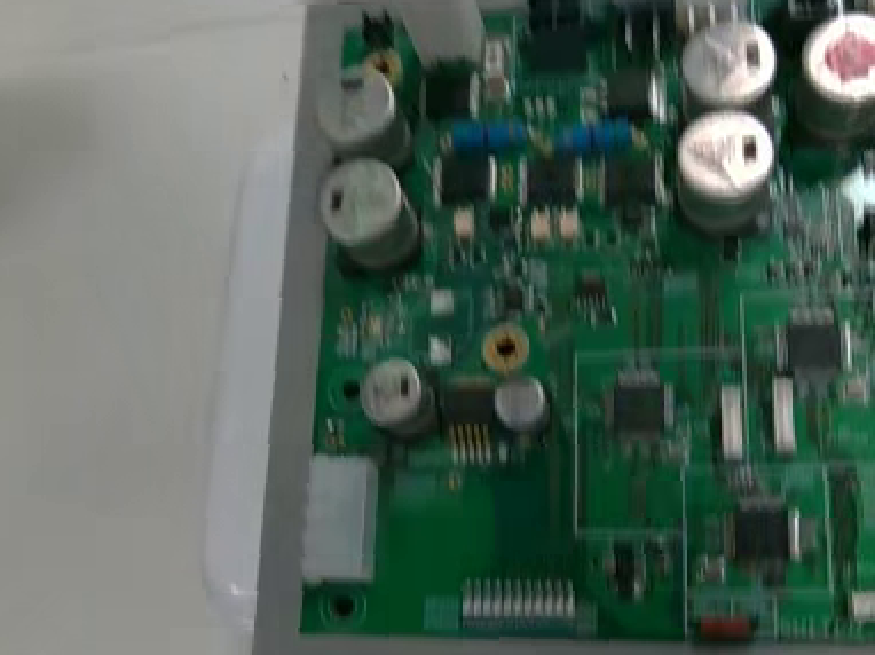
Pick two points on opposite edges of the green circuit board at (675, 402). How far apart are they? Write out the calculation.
Real size ≈ 12.6 cm
Edge pixels: (674, 637), (679, 14)
Size in pixels = sqrt((679 - 674)^2 + (637 - 14)^2) = 623 px
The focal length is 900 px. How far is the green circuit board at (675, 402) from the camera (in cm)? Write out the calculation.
Depth = focal length * real size / size in pixels = 900 * 12.6 / 623 = 18.2 cm
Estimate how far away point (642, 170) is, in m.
0.18
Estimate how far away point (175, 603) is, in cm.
34.0
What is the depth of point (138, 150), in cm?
39.6
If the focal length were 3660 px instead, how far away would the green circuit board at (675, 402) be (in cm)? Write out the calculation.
Depth = focal length * real size / size in pixels = 3660 * 12.6 / 623 = 74.0 cm
